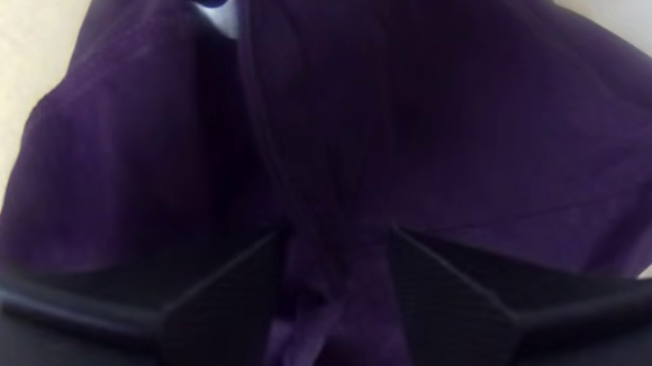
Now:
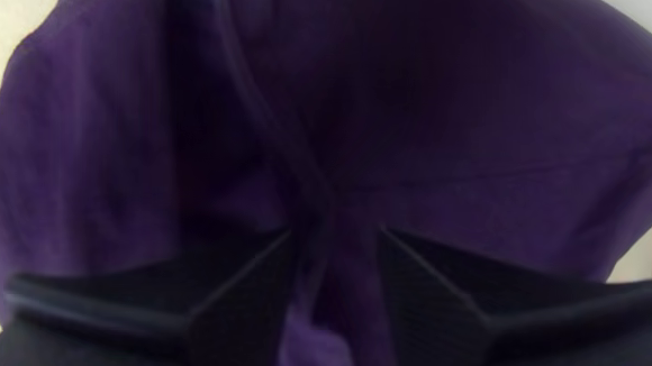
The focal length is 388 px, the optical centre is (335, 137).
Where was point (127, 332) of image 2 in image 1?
on the gripper
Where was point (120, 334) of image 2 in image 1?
on the gripper
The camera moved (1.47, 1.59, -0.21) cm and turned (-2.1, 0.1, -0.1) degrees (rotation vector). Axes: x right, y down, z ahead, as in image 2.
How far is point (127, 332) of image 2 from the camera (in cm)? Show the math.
Match in image 1: it moves with the camera, so can't triangulate
Depth by eye ~ 3.8 cm
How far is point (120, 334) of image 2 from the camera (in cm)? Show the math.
Match in image 1: it moves with the camera, so can't triangulate
Depth by eye ~ 3.8 cm
